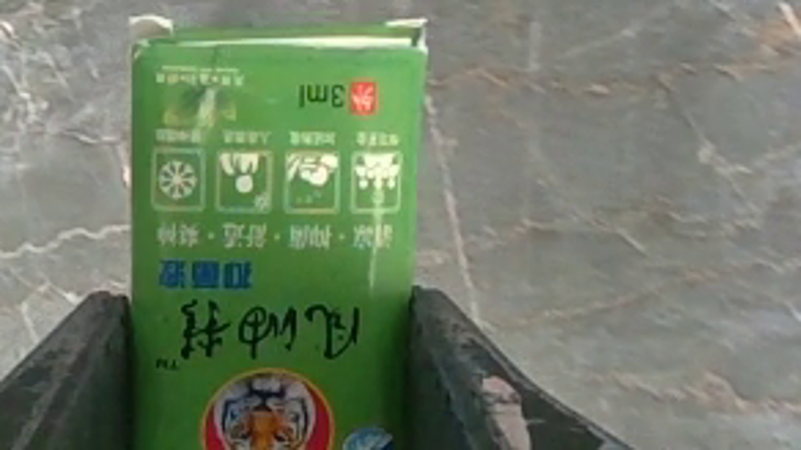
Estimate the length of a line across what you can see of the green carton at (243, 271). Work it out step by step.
Real size ≈ 3.0 cm
Edge pixels: (135, 271), (412, 271)
Size in pixels = 412 - 135 = 277 px
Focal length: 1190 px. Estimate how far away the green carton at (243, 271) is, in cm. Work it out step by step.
Depth = focal length × real size / size in pixels = 1190 × 3.0 / 277 = 12.9 cm
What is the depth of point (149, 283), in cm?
12.7
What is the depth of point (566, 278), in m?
0.219
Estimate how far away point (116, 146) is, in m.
0.208
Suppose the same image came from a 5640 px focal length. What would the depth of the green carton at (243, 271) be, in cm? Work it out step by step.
Depth = focal length × real size / size in pixels = 5640 × 3.0 / 277 = 61.1 cm
